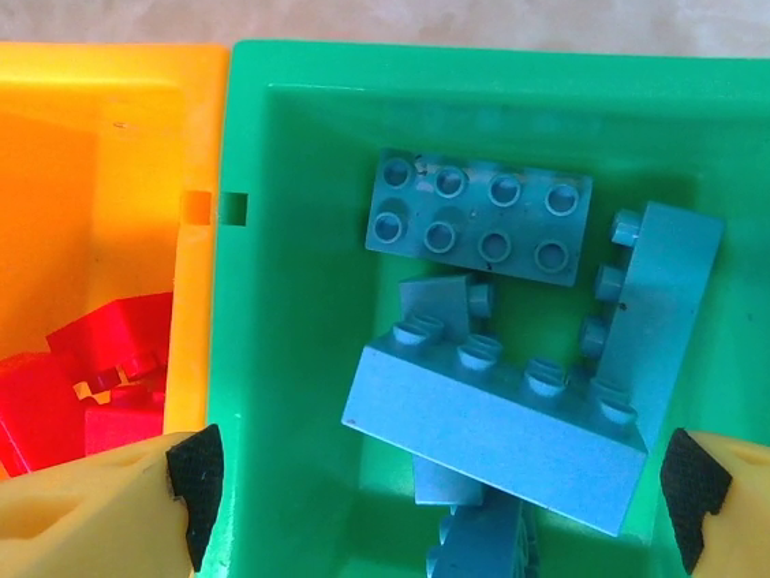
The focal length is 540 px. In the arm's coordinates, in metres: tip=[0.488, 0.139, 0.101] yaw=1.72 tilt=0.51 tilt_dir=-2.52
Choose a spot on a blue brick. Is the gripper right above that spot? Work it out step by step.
Blue brick: at (526, 433)
Going straight down, the gripper lands at: (465, 421)
Gap right in the image ≈ 0.013 m
Gap up in the image ≈ -0.001 m
Image right, in the arm's axes = (cos(yaw), sin(yaw)) = (cos(1.72), sin(1.72)) = (-0.149, 0.989)
Image up, in the arm's axes = (-sin(yaw), cos(yaw)) = (-0.989, -0.149)
Move = gap right · image right + gap up · image up = 0.013 · (-0.149, 0.989) + (-0.001) · (-0.989, -0.149) = (-0.001, 0.013) m
Goal = tip + move = (0.488, 0.139) + (-0.001, 0.013) = (0.487, 0.152) m
Length of the move = √((-0.001)² + 0.013²) = 0.013 m
Lined up (within 0.02 m)? 0.013 < 0.02, so yes
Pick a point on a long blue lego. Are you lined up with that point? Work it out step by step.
Long blue lego: at (489, 216)
Going straight down, the gripper lands at: (465, 421)
Gap right in the image ≈ -0.001 m
Gap up in the image ≈ 0.048 m
Image right, in the arm's axes = (cos(yaw), sin(yaw)) = (cos(1.72), sin(1.72)) = (-0.149, 0.989)
Image up, in the arm's axes = (-sin(yaw), cos(yaw)) = (-0.989, -0.149)
Move = gap right · image right + gap up · image up = -0.001 · (-0.149, 0.989) + 0.048 · (-0.989, -0.149) = (-0.047, -0.008) m
Goal = tip + move = (0.488, 0.139) + (-0.047, -0.008) = (0.441, 0.131) m
Length of the move = √((-0.047)² + (-0.008)²) = 0.048 m
Lined up (within 0.02 m)? 0.048 ≥ 0.02, so no
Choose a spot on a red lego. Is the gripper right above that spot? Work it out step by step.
Red lego: at (41, 407)
Going straight down, the gripper lands at: (465, 421)
Gap right in the image ≈ -0.131 m
Gap up in the image ≈ -0.009 m, ignoring height (the point only appears above the landing spot because of the viewpoint)
Image right, in the arm's axes = (cos(yaw), sin(yaw)) = (cos(1.72), sin(1.72)) = (-0.149, 0.989)
Image up, in the arm's axes = (-sin(yaw), cos(yaw)) = (-0.989, -0.149)
Move = gap right · image right + gap up · image up = -0.131 · (-0.149, 0.989) + (-0.009) · (-0.989, -0.149) = (0.028, -0.128) m
Goal = tip + move = (0.488, 0.139) + (0.028, -0.128) = (0.516, 0.011) m
Length of the move = √(0.028² + (-0.128)²) = 0.131 m
Lined up (within 0.02 m)? 0.131 ≥ 0.02, so no
